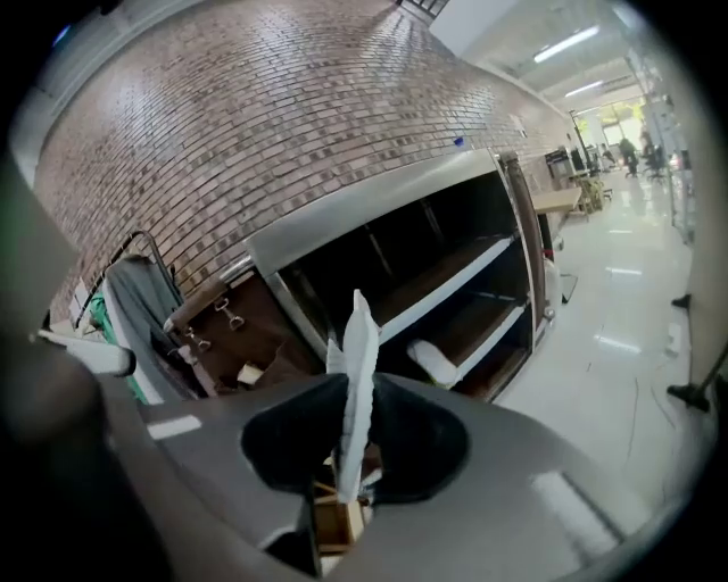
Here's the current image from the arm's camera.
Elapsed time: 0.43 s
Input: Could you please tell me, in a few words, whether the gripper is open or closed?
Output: Closed on a pale object
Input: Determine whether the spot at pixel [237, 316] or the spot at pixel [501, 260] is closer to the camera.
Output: spot at pixel [237, 316]
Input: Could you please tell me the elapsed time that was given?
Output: The elapsed time given is 0.43 s.
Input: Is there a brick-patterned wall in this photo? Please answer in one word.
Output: Yes
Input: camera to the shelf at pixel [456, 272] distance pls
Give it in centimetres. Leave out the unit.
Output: 47.0
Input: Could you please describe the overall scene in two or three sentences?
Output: This is a wide, fisheye view of an indoor space with a shiny pale floor, taken from above a gripper. A dark shelving unit with light edges stands against a brick-patterned wall, with a cart-like brown fabric bag and some draped cloth to its left. On the right, a long, bright room stretches towards large windows, where a few people can be seen in the distance.
